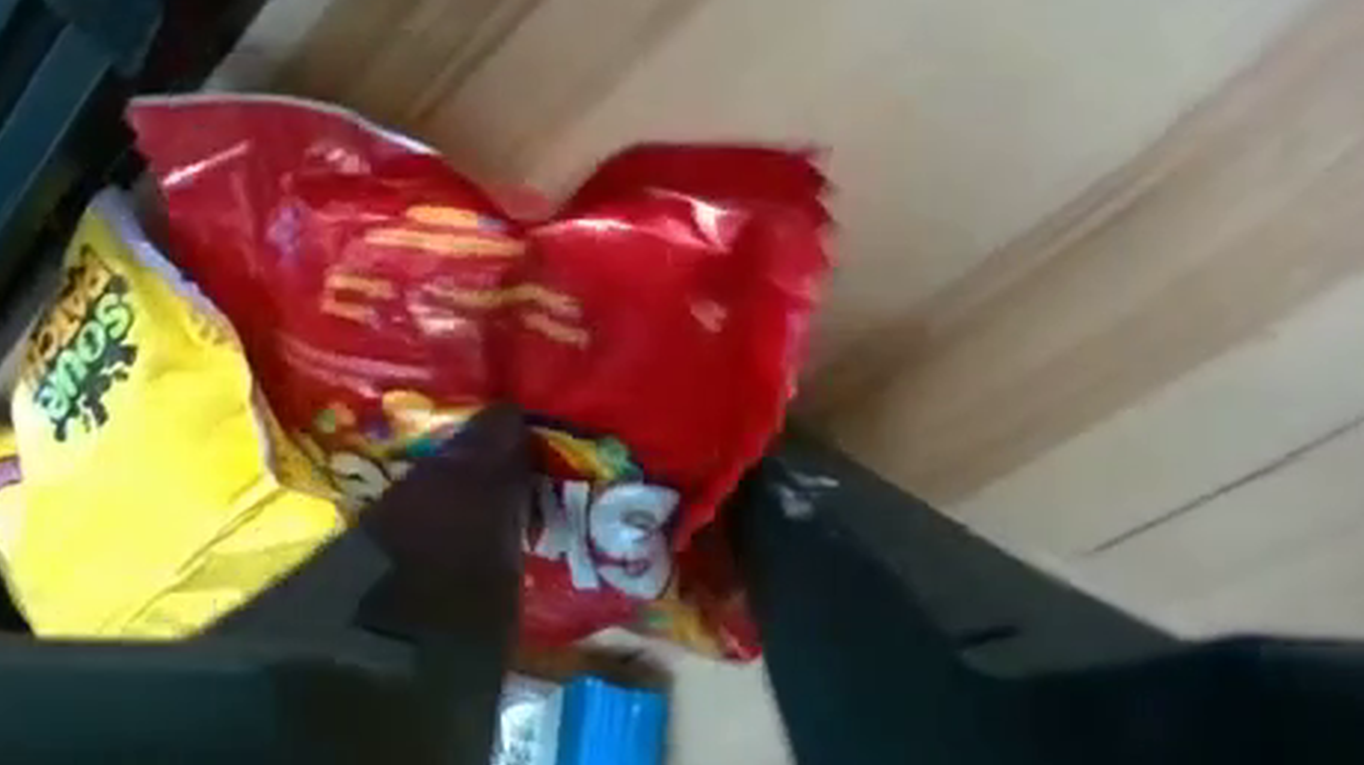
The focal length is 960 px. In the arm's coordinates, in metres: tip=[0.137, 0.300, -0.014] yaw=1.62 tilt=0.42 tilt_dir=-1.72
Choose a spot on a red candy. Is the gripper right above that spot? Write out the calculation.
Red candy: at (487, 324)
Where the gripper would land: (643, 454)
Offset right in the picture ≈ -0.011 m
Offset up in the picture ≈ 0.020 m
Picture right, in the arm's axes = (cos(yaw), sin(yaw)) = (cos(1.62), sin(1.62)) = (-0.049, 0.999)
Picture up, in the arm's axes = (-sin(yaw), cos(yaw)) = (-0.999, -0.049)
Move = offset right × picture right + offset up × picture up = -0.011 × (-0.049, 0.999) + 0.020 × (-0.999, -0.049) = (-0.019, -0.012) m
New position = tip + move = (0.137, 0.300) + (-0.019, -0.012) = (0.118, 0.288) m
Length of the move = √((-0.019)² + (-0.012)²) = 0.022 m
Lined up (within 0.02 m)? 0.022 ≥ 0.02, so no
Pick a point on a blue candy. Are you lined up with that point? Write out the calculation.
Blue candy: at (579, 739)
Where the gripper would land: (643, 454)
Offset right in the picture ≈ -0.005 m
Offset up in the picture ≈ -0.034 m
Picture right, in the arm's axes = (cos(yaw), sin(yaw)) = (cos(1.62), sin(1.62)) = (-0.049, 0.999)
Picture up, in the arm's axes = (-sin(yaw), cos(yaw)) = (-0.999, -0.049)
Move = offset right × picture right + offset up × picture up = -0.005 × (-0.049, 0.999) + (-0.034) × (-0.999, -0.049) = (0.034, -0.003) m
New position = tip + move = (0.137, 0.300) + (0.034, -0.003) = (0.171, 0.297) m
Length of the move = √(0.034² + (-0.003)²) = 0.034 m
Lined up (within 0.02 m)? 0.034 ≥ 0.02, so no
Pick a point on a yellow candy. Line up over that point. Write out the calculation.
Yellow candy: at (123, 443)
Where the gripper would land: (643, 454)
Offset right in the picture ≈ -0.057 m
Offset up in the picture ≈ 0.001 m
Picture right, in the arm's axes = (cos(yaw), sin(yaw)) = (cos(1.62), sin(1.62)) = (-0.049, 0.999)
Picture up, in the arm's axes = (-sin(yaw), cos(yaw)) = (-0.999, -0.049)
Move = offset right × picture right + offset up × picture up = -0.057 × (-0.049, 0.999) + 0.001 × (-0.999, -0.049) = (0.002, -0.057) m
New position = tip + move = (0.137, 0.300) + (0.002, -0.057) = (0.139, 0.243) m
Length of the move = √(0.002² + (-0.057)²) = 0.057 m
Already lined up (within 0.02 m)? 0.057 ≥ 0.02, so no
